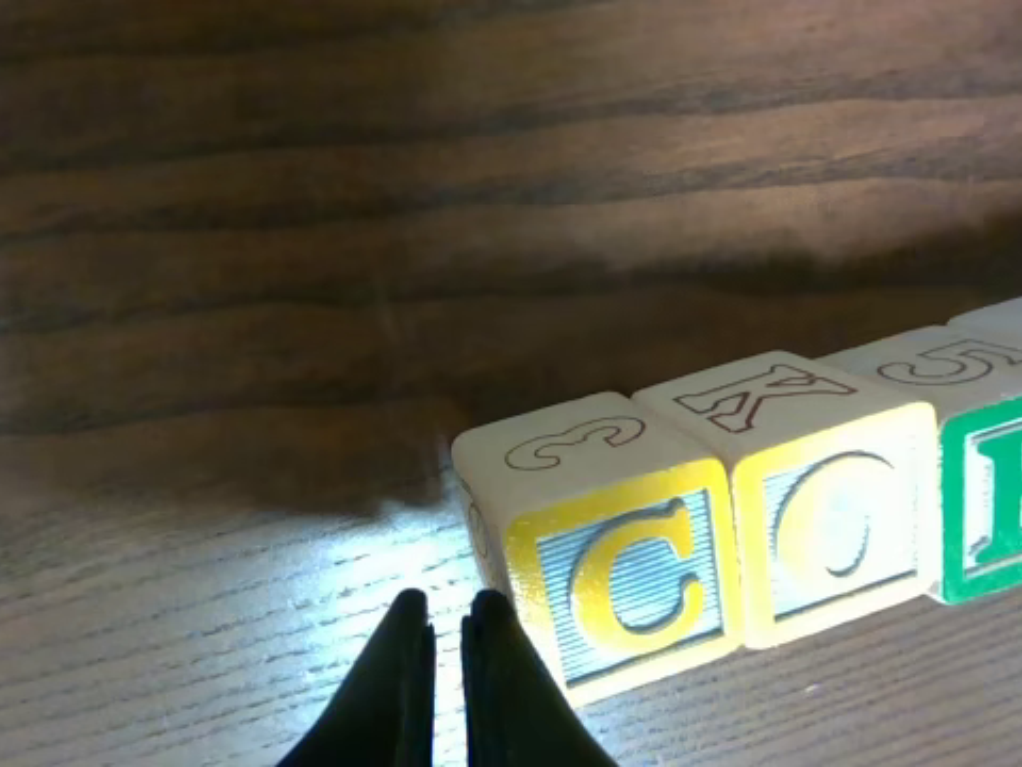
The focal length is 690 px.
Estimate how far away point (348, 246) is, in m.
0.099
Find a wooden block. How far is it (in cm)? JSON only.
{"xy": [818, 437], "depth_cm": 8.7}
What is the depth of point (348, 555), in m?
0.112
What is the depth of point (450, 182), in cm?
10.0
